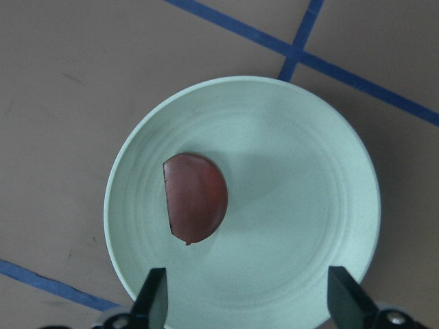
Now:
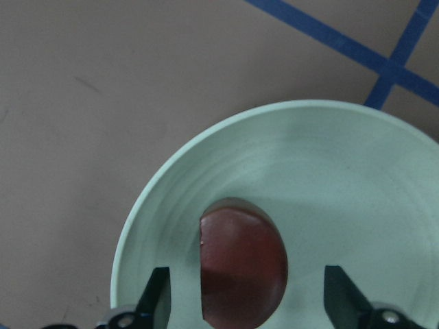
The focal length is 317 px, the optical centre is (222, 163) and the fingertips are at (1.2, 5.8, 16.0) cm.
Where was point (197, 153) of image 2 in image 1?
[158, 120]
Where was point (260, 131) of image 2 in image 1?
[203, 102]
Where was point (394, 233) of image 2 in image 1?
[307, 169]
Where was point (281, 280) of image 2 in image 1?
[224, 202]
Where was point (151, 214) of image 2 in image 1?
[129, 168]
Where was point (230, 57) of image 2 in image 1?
[178, 51]
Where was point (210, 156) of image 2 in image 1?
[169, 123]
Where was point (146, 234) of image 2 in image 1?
[126, 183]
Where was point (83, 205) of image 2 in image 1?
[77, 169]
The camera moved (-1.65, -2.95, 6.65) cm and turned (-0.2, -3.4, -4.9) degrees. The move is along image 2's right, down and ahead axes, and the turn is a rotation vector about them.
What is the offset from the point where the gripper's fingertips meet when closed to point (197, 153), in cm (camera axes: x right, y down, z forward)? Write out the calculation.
Match in image 1: (158, 120)
Lens distortion: small
With the camera's turn undone = (158, 120) rotated by (0.2, 3.4, 4.9) degrees = (181, 115)
Disparity in y = 115 - 153 = -38 px
Pixels from centre = 115 - 163 = -48 px
Depth = (focal length * move down - pixels from centre * move ahead) / disparity = (317 * (-2.95) - (-48) * 6.65) / (-38) = (-935.15 - (-319.2)) / (-38) = -615.95 / (-38) = 16.2 cm
Right of the camera = (x - centre x) * depth / focal length = (197 - 222) * 16.2 / 317 = -1.3 cm
Down from the camera = (y - centre y) * depth / focal length = (153 - 163) * 16.2 / 317 = -0.5 cm
From the fingertips = (right, down, depth) - fingertips = (-1.3, -0.5, 16.2) - (1.2, 5.8, 16.0) = (-2.5, -6.3, 0.2) cm
Is that point where the fingertips would close? no
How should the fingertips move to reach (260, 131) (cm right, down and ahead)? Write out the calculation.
Match in image 1: (203, 102)
Lens distortion: small
With the camera's turn undone = (203, 102) rotated by (0.2, 3.4, 4.9) degrees = (227, 100)
Disparity in x = 227 - 260 = -33 px
Pixels from centre = 227 - 222 = 5 px
Depth = (focal length * move right - pixels from centre * move ahead) / disparity = (317 * (-1.65) - 5 * 6.65) / (-33) = (-523.05 - 33.25) / (-33) = -556.3 / (-33) = 16.9 cm
Right of the camera = (x - centre x) * depth / focal length = (260 - 222) * 16.9 / 317 = 2.0 cm
Down from the camera = (y - centre y) * depth / focal length = (131 - 163) * 16.9 / 317 = -1.7 cm
From the fingertips = (right, down, depth) - fingertips = (2.0, -1.7, 16.9) - (1.2, 5.8, 16.0) = (0.8, -7.5, 0.9) cm
Is that point where the fingertips would close? no
